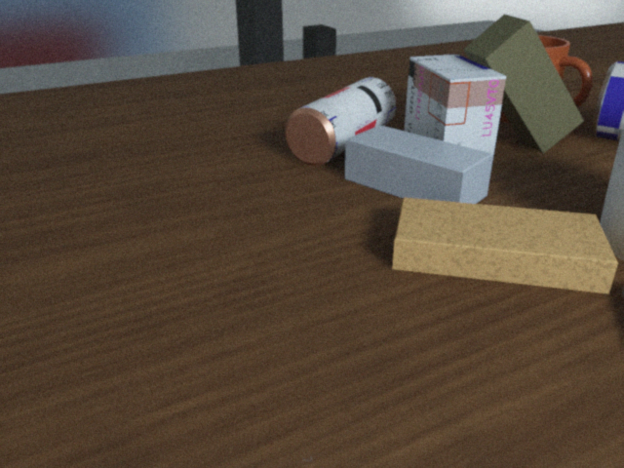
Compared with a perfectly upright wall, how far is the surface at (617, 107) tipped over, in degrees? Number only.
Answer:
6
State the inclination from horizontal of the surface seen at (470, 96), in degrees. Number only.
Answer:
90
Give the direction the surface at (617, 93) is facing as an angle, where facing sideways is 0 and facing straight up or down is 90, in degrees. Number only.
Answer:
26
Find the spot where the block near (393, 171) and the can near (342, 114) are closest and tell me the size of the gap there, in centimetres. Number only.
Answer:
1.9
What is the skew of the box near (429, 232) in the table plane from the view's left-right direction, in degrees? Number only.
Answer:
13
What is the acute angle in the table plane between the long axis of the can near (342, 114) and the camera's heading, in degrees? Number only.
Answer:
32
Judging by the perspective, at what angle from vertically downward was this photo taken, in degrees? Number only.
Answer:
61
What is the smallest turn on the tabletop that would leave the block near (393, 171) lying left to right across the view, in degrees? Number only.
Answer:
41
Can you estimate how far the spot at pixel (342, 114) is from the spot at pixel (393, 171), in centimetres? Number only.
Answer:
8.7
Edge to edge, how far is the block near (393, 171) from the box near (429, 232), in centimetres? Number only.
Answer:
2.1
